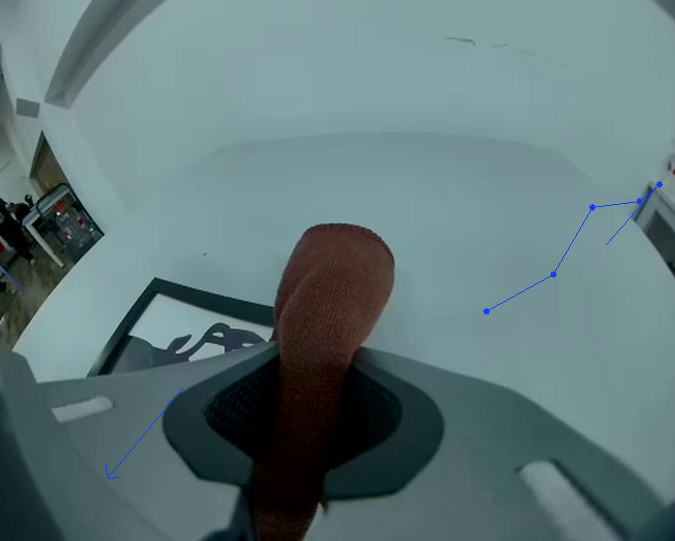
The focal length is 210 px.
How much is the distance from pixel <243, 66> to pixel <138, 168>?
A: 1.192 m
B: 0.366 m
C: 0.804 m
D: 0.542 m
C
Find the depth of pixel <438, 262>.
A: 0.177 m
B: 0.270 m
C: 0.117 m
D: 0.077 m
A
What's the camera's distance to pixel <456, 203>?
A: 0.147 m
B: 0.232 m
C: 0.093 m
B
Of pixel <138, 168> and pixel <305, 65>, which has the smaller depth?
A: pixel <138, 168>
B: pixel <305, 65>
B
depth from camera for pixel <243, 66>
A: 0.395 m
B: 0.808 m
A
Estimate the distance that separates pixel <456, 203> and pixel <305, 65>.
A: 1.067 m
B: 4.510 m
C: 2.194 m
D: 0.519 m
D
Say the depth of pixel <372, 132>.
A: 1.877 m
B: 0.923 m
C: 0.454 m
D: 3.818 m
C
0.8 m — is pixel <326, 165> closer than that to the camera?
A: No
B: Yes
B
